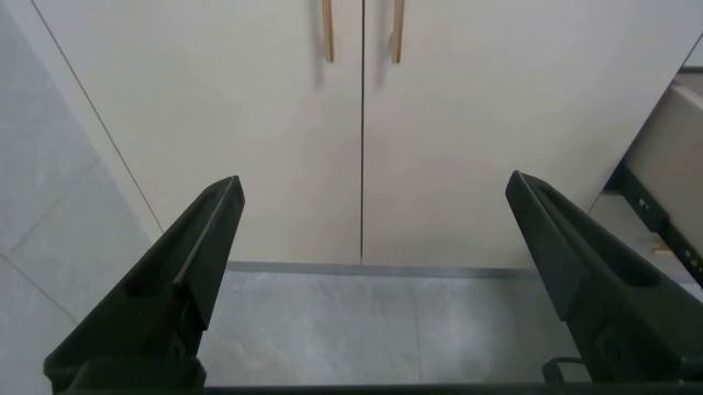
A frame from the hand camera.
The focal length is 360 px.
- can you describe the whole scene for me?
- the camera looks at a plain off-white cupboard with two shut doors and slim gold-coloured handles near the top of the frame. grey tile-like surfaces show at the left and along the bottom, and part of a pale object with a dark strip is at the right edge. two black gripper fingers reach in from the lower corners with nothing held between them.
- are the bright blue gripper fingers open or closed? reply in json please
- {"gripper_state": "open", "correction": "the gripper fingers are black, not bright blue"}
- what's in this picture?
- a pair of closed off-white cabinet doors with thin gold-toned handles above a grey floor, seen between two black gripper fingers.
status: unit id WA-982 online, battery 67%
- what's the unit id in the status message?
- the unit id is WA-982.
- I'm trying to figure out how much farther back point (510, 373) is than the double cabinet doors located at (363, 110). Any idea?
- Roughly 184 millimetres.
